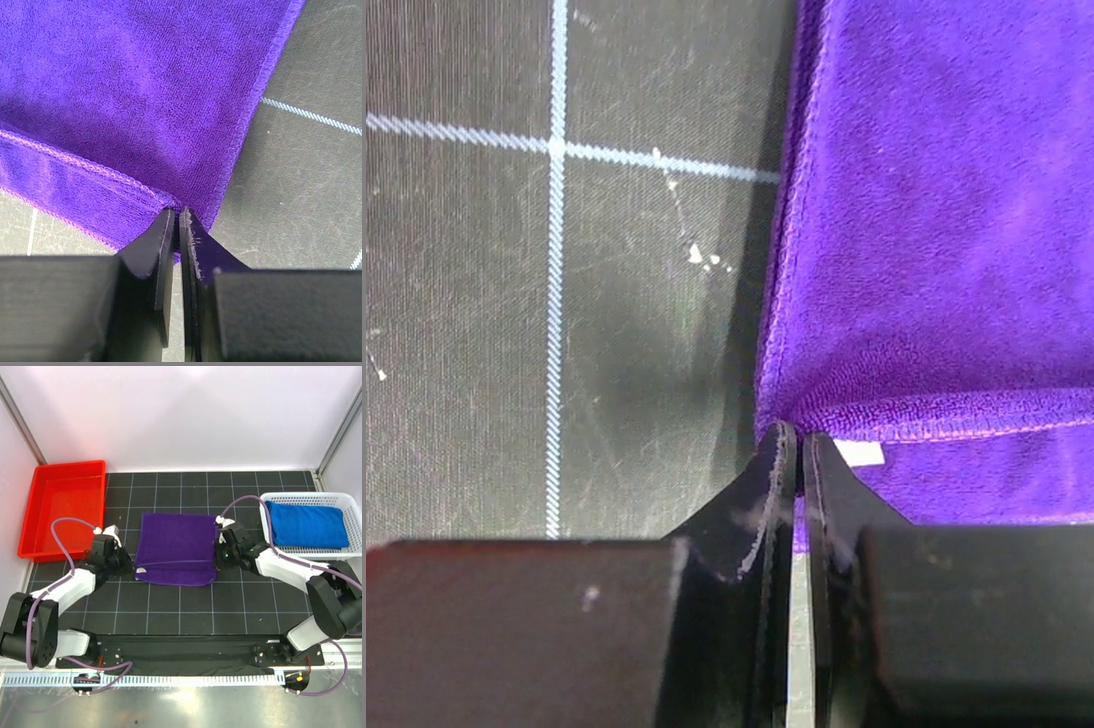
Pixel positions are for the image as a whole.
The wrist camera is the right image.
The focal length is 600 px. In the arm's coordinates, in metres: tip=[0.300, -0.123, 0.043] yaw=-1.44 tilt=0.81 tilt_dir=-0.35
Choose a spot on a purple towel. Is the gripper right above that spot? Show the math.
Purple towel: at (1036, 212)
Spot straight below the gripper: (766, 419)
Error right in the image ≈ 0.099 m
Error up in the image ≈ 0.060 m
Image right, in the arm's axes = (cos(yaw), sin(yaw)) = (cos(-1.44), sin(-1.44)) = (0.130, -0.991)
Image up, in the arm's axes = (-sin(yaw), cos(yaw)) = (0.991, 0.130)
Move = error right × image right + error up × image up = 0.099 × (0.130, -0.991) + 0.060 × (0.991, 0.130) = (0.072, -0.090) m
Goal = tip + move = (0.300, -0.123) + (0.072, -0.090) = (0.372, -0.213) m
Distance to move = √(0.072² + (-0.090)²) = 0.115 m
Lined up (within 0.02 m)? 0.115 ≥ 0.02, so no
